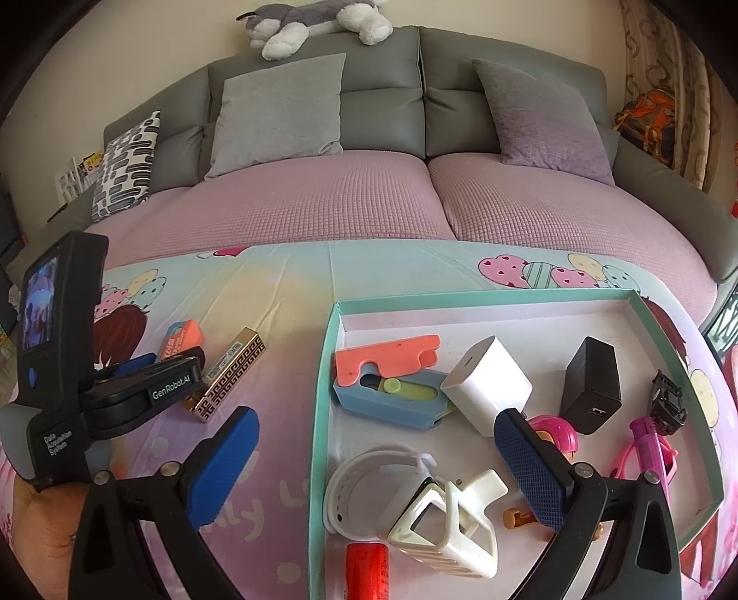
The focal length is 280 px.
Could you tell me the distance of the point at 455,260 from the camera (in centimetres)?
28.4

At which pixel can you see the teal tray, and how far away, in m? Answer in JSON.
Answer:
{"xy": [322, 415], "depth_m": 0.154}

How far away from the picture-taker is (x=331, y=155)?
635mm

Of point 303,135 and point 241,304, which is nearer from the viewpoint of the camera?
point 241,304

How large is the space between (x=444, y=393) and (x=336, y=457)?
7.3cm

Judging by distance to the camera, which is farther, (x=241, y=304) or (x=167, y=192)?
(x=167, y=192)

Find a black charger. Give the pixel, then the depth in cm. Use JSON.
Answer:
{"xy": [592, 383], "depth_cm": 12.8}

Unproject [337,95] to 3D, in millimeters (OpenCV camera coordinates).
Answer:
(-104, -661, 612)

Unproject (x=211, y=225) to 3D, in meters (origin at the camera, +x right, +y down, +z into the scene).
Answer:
(-0.283, -0.175, 0.413)

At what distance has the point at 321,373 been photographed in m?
0.166

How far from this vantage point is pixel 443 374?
171 millimetres

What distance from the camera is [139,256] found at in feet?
1.307

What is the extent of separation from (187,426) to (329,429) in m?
0.117

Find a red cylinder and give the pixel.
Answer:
(366, 573)

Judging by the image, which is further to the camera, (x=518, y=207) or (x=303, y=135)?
(x=303, y=135)

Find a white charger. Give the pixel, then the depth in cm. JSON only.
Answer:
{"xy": [486, 385], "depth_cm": 13.9}

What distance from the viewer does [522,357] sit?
7.55 inches

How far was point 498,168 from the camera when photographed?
0.542 metres

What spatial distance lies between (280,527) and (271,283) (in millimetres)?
221

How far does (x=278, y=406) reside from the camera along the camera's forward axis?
18.4cm

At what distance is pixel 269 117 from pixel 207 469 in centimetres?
82.5
